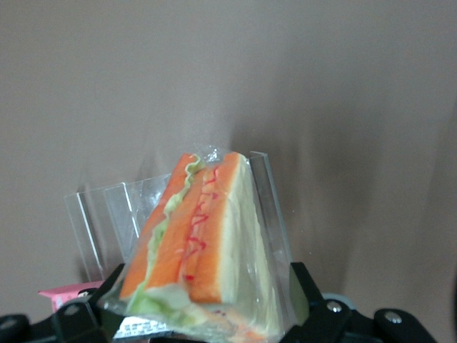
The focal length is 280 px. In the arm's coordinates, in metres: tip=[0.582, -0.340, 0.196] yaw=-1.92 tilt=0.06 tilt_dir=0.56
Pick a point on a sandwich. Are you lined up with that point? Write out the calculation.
Sandwich: at (197, 278)
Spot straight below the gripper: (214, 266)
Offset right in the image ≈ 0.001 m
Offset up in the image ≈ 0.016 m (measured in the arm's xy plane; from this camera angle, the point appears below the landing spot)
Image right, in the arm's axes = (cos(yaw), sin(yaw)) = (cos(-1.92), sin(-1.92)) = (-0.342, -0.940)
Image up, in the arm's axes = (-sin(yaw), cos(yaw)) = (0.940, -0.342)
Move = offset right · image right + offset up · image up = 0.001 · (-0.342, -0.940) + 0.016 · (0.940, -0.342) = (0.015, -0.006) m
New position = tip + move = (0.582, -0.340) + (0.015, -0.006) = (0.597, -0.346) m
Length of the move = √(0.015² + (-0.006)²) = 0.016 m
Lined up (within 0.02 m)? 0.016 < 0.02, so yes
